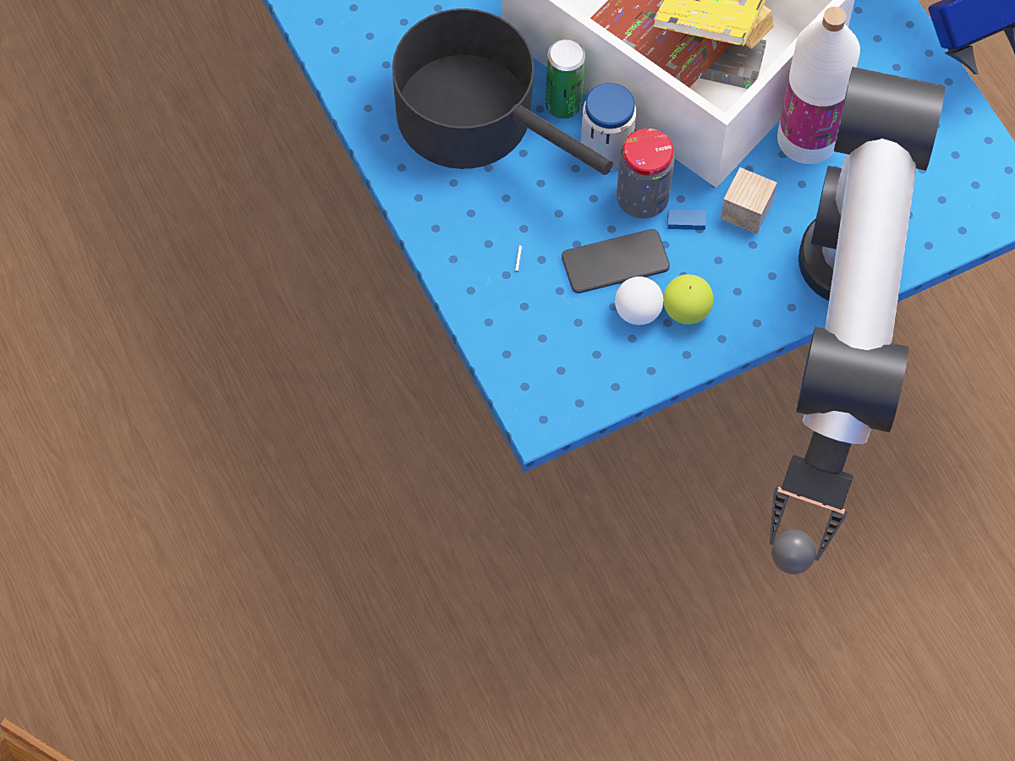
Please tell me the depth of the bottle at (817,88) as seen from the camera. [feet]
11.8 ft.

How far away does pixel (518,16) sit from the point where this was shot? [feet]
12.4 ft.

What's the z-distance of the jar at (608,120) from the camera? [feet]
12.0 ft.

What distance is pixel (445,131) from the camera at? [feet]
12.1 ft.

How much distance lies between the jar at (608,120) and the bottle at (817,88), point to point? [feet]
1.0 ft.

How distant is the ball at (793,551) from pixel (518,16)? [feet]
3.1 ft.

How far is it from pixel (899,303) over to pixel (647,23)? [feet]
2.8 ft.

